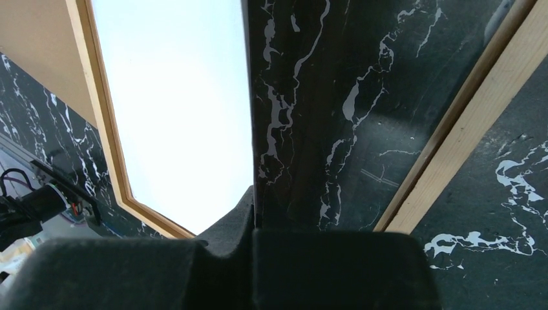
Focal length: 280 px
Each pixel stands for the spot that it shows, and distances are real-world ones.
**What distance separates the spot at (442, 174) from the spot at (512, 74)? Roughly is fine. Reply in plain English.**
Best guess: 0.06 meters.

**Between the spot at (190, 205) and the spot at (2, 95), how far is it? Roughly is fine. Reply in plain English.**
Just about 0.43 meters.

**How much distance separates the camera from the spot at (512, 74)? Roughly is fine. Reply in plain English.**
It's roughly 0.13 meters from the lens.

